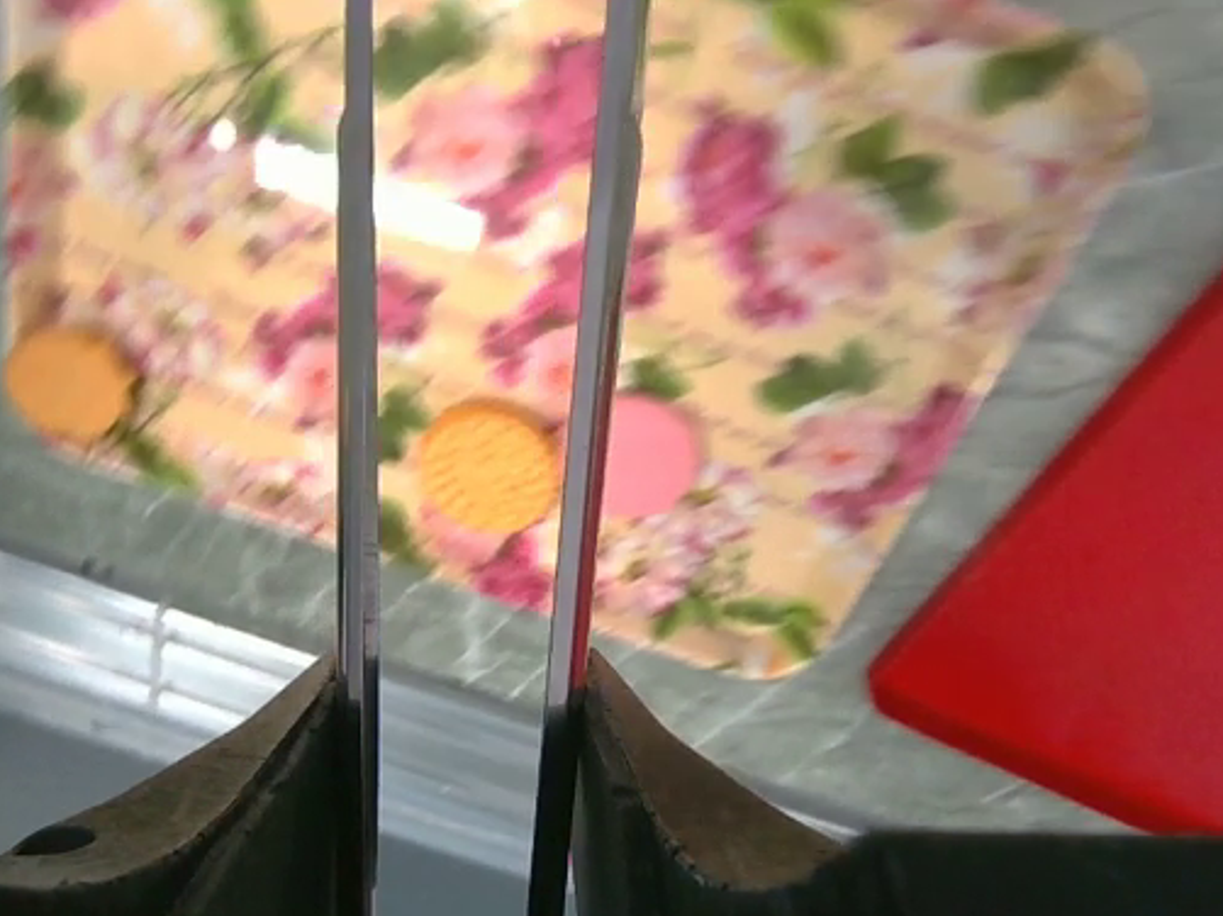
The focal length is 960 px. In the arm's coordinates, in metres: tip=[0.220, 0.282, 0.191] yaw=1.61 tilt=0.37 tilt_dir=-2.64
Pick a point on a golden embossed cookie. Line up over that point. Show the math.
Golden embossed cookie: pixel (488, 461)
Where the gripper would land: (582, 318)
Offset right in the picture ≈ -0.028 m
Offset up in the picture ≈ -0.047 m
Picture right, in the arm's axes = (cos(yaw), sin(yaw)) = (cos(1.61), sin(1.61)) = (-0.039, 0.999)
Picture up, in the arm's axes = (-sin(yaw), cos(yaw)) = (-0.999, -0.039)
Move = offset right · picture right + offset up · picture up = -0.028 · (-0.039, 0.999) + (-0.047) · (-0.999, -0.039) = (0.048, -0.026) m
Goal = tip + move = (0.220, 0.282) + (0.048, -0.026) = (0.268, 0.256) m
Distance to move = √(0.048² + (-0.026)²) = 0.055 m
Lined up to begin with (within 0.02 m)? 0.055 ≥ 0.02, so no
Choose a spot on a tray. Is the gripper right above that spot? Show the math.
Tray: pixel (888, 152)
Where the gripper would land: (582, 318)
Offset right in the picture ≈ 0.081 m
Offset up in the picture ≈ 0.049 m
Picture right, in the arm's axes = (cos(yaw), sin(yaw)) = (cos(1.61), sin(1.61)) = (-0.039, 0.999)
Picture up, in the arm's axes = (-sin(yaw), cos(yaw)) = (-0.999, -0.039)
Move = offset right · picture right + offset up · picture up = 0.081 · (-0.039, 0.999) + 0.049 · (-0.999, -0.039) = (-0.052, 0.079) m
Goal = tip + move = (0.220, 0.282) + (-0.052, 0.079) = (0.168, 0.361) m
Distance to move = √((-0.052)² + 0.079²) = 0.095 m
Lined up (within 0.02 m)? 0.095 ≥ 0.02, so no
